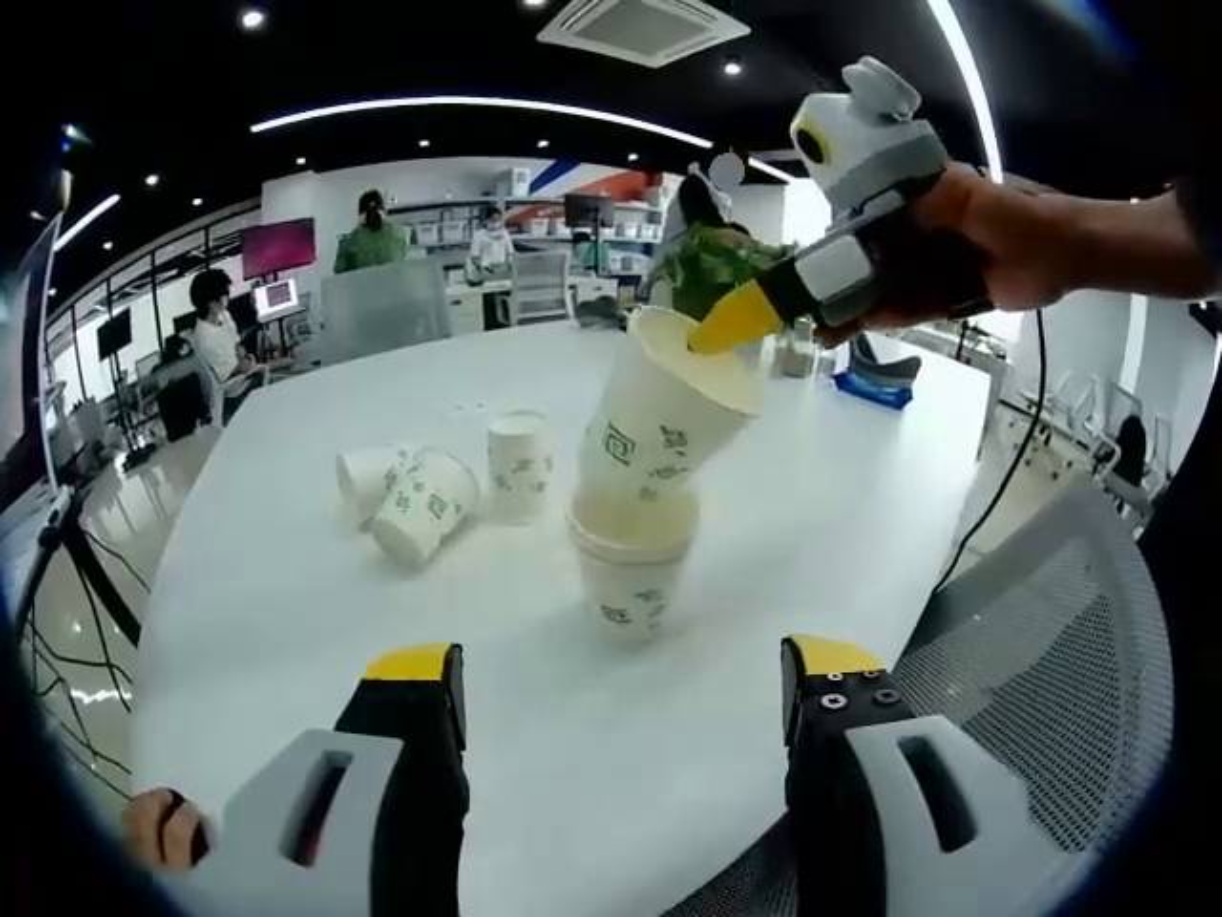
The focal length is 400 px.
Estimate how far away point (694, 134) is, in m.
3.785
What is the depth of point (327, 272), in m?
3.118
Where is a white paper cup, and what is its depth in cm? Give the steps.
Position in the image: (634, 543)
Edges: (580, 564), (681, 565)
Size in the image = √((681 − 580)² + (565 − 564)²) = 101 px
Real size ≈ 5.5 cm
Depth = focal length × real size / size in the image = 400 × 5.5 / 101 = 21.8 cm
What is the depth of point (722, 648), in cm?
24.3
